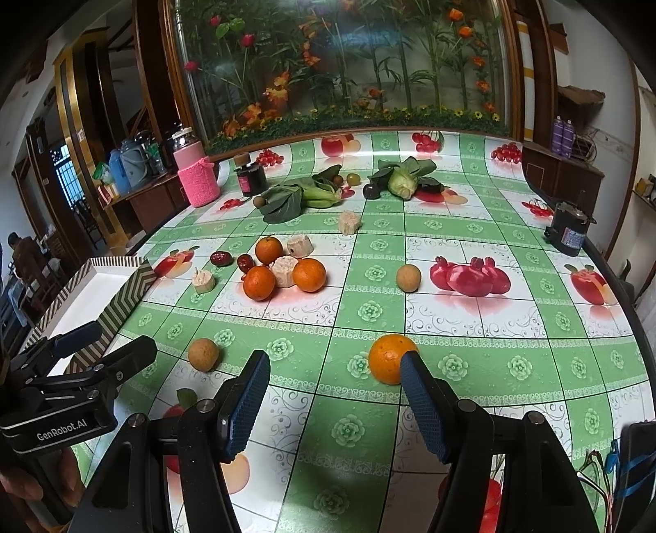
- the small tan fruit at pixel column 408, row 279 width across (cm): 2.3
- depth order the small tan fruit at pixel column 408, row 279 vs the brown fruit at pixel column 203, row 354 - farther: small tan fruit
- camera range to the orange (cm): 15.3
